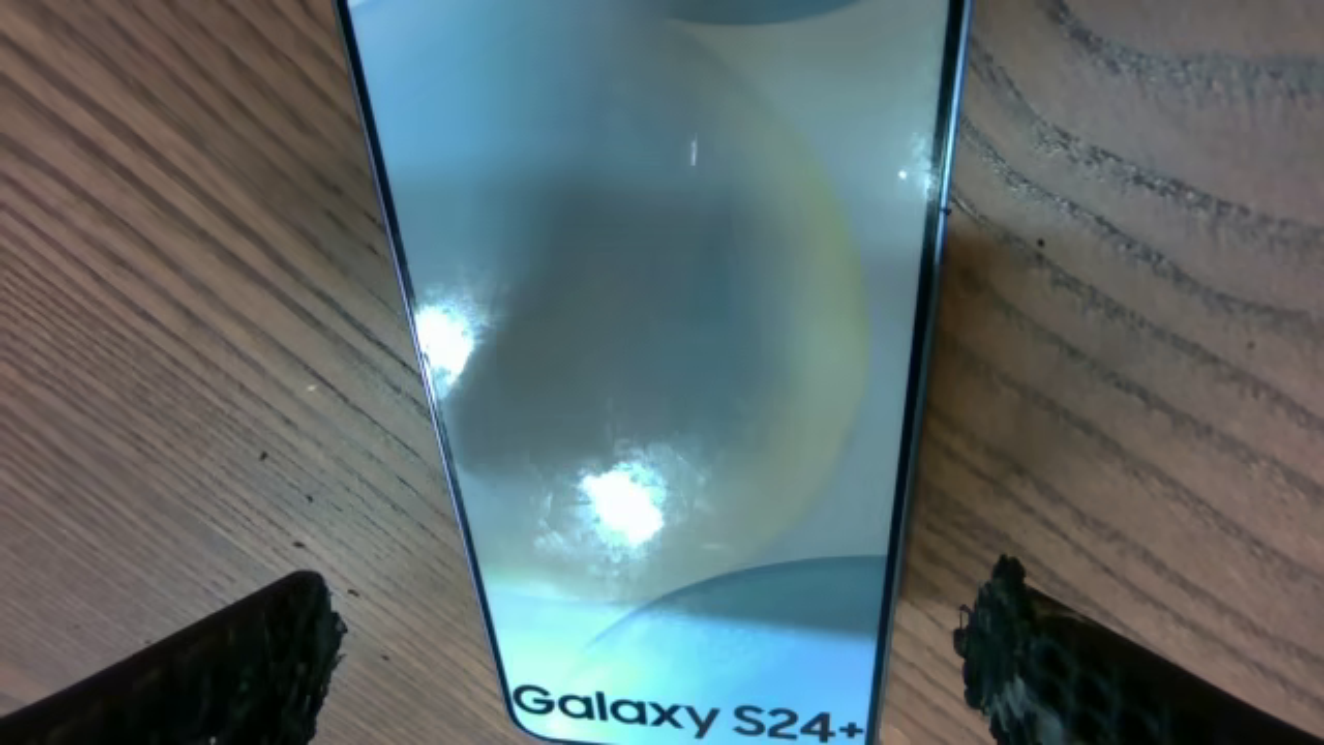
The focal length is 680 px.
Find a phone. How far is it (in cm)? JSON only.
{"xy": [658, 162], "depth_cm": 8.5}
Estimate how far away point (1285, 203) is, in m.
0.09
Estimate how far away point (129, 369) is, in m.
0.12
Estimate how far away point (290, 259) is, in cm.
10.9
